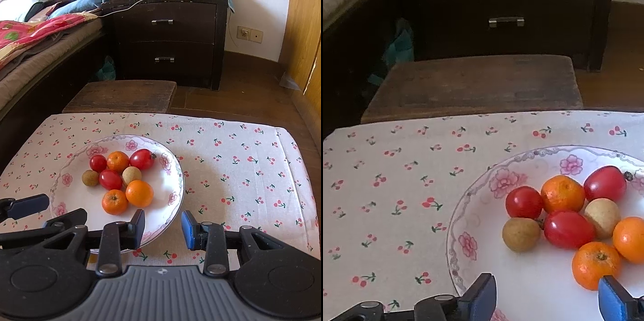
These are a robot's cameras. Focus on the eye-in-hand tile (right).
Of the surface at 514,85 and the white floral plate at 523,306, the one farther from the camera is the surface at 514,85.
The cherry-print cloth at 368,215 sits 29.0 cm from the camera.
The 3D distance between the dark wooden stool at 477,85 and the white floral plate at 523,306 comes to 30.6 cm.
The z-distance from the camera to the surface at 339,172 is 33.9 cm.
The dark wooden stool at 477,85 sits 44.1 cm from the camera.
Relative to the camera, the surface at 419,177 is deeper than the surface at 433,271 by 8.1 cm.
